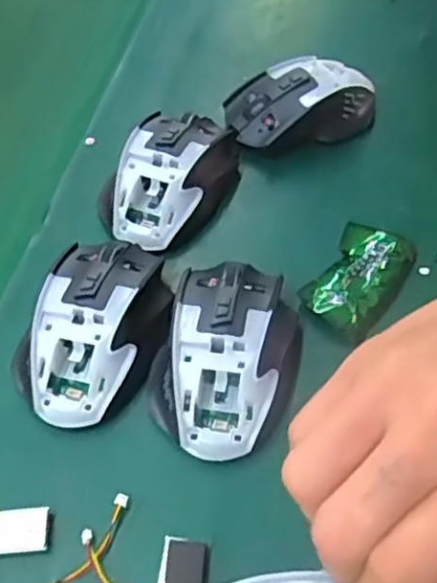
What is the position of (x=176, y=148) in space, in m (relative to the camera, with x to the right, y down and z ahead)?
(-0.028, -0.094, 0.444)

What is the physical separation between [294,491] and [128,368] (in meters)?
0.18

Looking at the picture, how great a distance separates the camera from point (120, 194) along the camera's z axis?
0.44m

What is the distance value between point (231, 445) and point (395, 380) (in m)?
0.17

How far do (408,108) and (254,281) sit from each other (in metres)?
0.22

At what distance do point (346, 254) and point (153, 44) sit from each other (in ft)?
0.85

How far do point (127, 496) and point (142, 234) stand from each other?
0.543 feet

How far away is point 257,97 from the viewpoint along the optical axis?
48.1 centimetres

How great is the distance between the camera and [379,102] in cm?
50.5

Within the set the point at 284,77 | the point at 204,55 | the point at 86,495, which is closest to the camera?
the point at 86,495

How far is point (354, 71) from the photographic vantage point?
0.51m

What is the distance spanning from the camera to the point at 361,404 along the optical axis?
0.672 ft

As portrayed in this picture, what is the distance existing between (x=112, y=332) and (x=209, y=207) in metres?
0.13

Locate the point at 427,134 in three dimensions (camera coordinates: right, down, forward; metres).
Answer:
(0.161, -0.120, 0.507)

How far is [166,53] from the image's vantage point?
1.792 feet

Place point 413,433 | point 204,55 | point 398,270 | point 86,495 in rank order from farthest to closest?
point 204,55, point 398,270, point 86,495, point 413,433

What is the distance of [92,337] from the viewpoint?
1.218 feet

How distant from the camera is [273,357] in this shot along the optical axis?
0.37 metres

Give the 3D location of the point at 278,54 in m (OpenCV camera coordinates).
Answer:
(0.050, -0.197, 0.553)

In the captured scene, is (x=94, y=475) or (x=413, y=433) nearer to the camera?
(x=413, y=433)

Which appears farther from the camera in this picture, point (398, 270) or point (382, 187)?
point (382, 187)

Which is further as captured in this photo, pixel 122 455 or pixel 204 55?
pixel 204 55

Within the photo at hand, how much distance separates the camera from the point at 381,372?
21.0 centimetres
